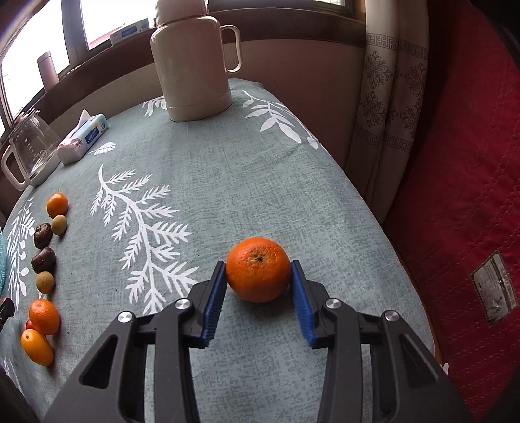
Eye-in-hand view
true width of the orange at pixel (257, 274):
3.6 cm
the orange at pixel (257, 274) observed depth:
10.0 cm
